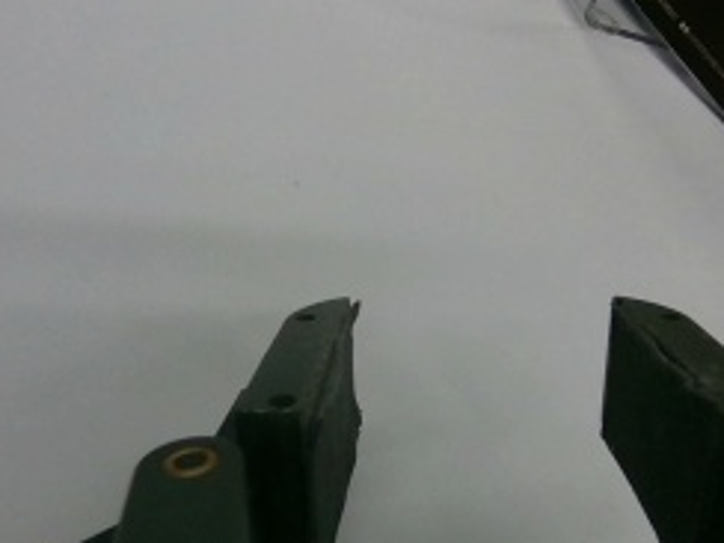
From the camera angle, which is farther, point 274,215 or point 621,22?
point 621,22

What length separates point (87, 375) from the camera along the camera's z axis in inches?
4.54

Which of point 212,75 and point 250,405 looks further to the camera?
point 212,75

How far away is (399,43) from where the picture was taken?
0.217 m

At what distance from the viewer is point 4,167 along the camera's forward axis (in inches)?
5.37

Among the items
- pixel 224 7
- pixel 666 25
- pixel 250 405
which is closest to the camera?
pixel 250 405

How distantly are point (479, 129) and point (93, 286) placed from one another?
0.411 feet

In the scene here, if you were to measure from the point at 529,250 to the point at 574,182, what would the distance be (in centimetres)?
4.2

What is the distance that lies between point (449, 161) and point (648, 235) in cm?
7.0

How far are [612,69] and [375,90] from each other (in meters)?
0.124

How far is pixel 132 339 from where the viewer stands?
4.80 inches

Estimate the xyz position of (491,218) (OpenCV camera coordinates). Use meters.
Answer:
(0.036, -0.015, 0.179)

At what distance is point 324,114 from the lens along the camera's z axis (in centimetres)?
18.1

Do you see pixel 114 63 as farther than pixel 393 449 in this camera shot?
Yes

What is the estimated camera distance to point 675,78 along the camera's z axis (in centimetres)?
28.1

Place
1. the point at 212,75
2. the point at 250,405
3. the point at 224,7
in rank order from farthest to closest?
the point at 224,7, the point at 212,75, the point at 250,405

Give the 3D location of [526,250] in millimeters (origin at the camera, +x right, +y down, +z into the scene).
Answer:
(46, -6, 175)

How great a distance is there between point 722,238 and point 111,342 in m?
0.197

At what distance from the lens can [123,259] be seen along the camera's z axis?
13.2 cm

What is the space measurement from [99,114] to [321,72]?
0.215 feet

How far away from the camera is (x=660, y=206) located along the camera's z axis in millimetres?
213

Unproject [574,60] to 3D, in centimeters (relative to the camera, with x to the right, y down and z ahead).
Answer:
(8.6, -8.5, 25.5)

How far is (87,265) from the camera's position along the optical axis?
0.129 metres
